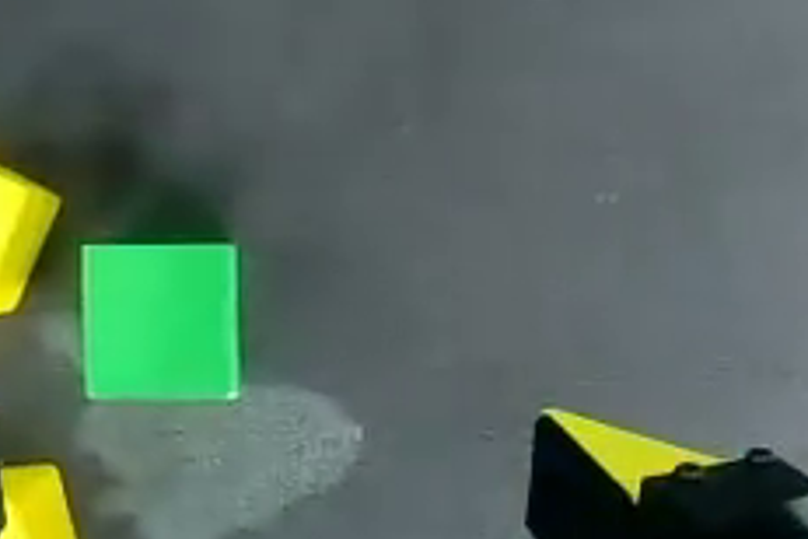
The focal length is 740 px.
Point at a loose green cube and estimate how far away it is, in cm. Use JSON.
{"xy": [159, 320], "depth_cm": 13.3}
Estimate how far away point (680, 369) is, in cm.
15.7
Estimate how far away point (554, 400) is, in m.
0.156
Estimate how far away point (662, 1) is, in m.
0.167
